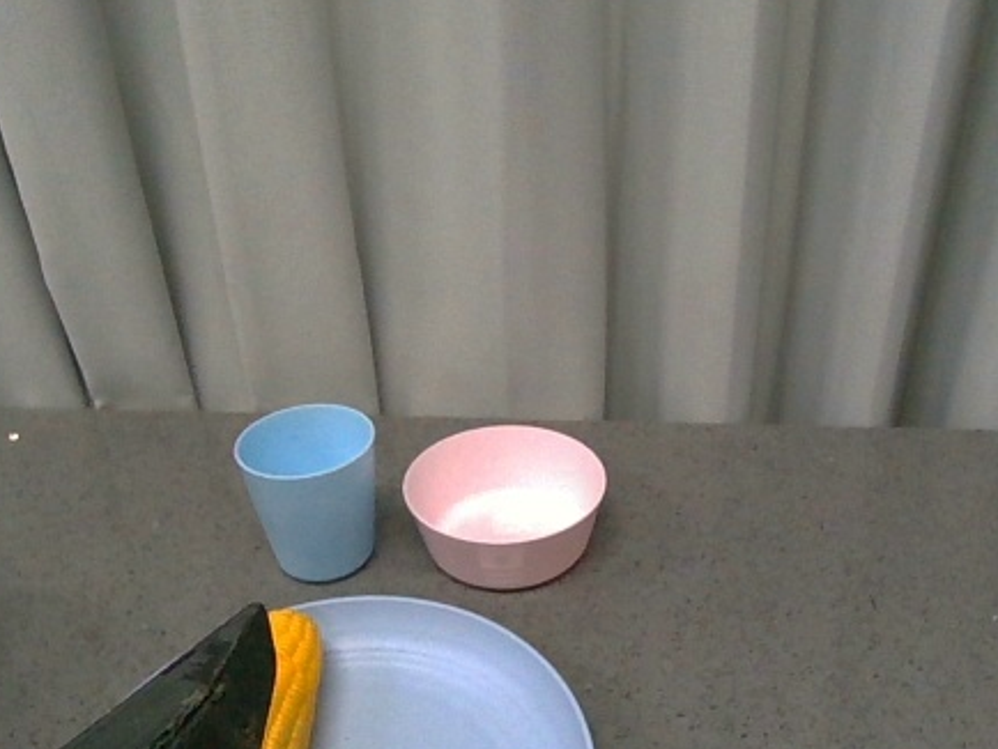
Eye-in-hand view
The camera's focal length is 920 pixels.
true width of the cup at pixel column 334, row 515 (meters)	0.067
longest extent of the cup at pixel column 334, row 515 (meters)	0.102
